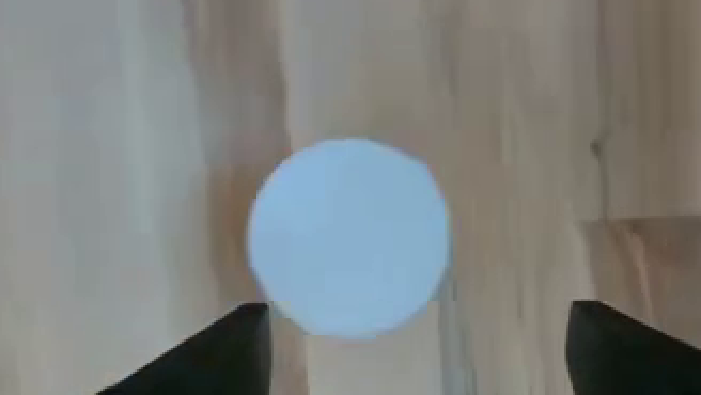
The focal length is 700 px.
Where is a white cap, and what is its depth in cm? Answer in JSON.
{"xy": [347, 242], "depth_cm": 15.3}
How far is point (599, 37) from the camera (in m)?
0.21
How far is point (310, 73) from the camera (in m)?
0.21
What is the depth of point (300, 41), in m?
0.21
